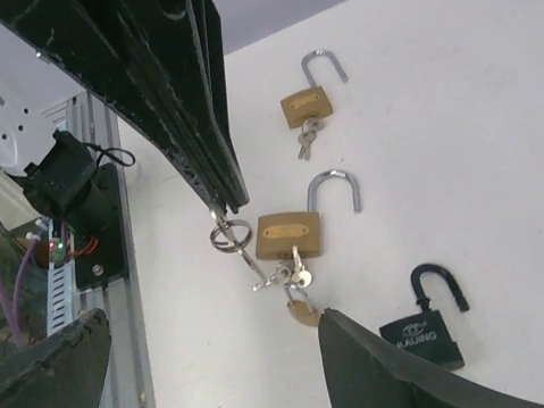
**Question:** Moving the black padlock located at x=420, y=334 horizontally to reach the silver key located at x=302, y=277: right or left?
**Answer:** left

**Question:** Quick one: in the image, is the black padlock located at x=420, y=334 right of the brass padlock located at x=282, y=230 or left of it?
**Answer:** right

**Question:** Measured from the black padlock located at x=420, y=334, is the brass padlock located at x=282, y=230 up or down in the camera frame?
**Answer:** up

**Question:** After the gripper moves 0.47m in its pointing direction, are the fingertips short of the point level with the silver key located at x=302, y=277?
**Answer:** no

